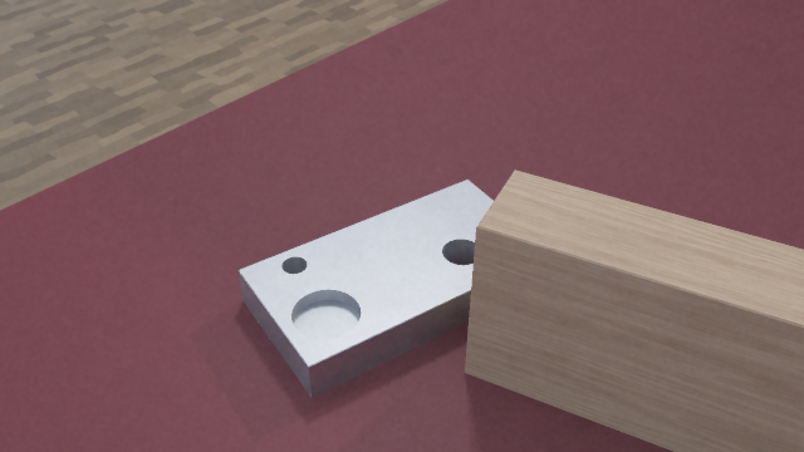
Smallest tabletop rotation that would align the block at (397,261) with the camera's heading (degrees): 57
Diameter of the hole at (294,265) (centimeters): 1.5
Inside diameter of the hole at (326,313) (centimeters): 3.8
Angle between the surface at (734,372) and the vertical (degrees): 0
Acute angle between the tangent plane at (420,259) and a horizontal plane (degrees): 0
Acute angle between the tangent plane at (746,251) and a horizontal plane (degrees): 0
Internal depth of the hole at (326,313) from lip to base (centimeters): 0.8
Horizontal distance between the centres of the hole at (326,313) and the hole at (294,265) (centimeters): 4.5
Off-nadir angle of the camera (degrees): 51
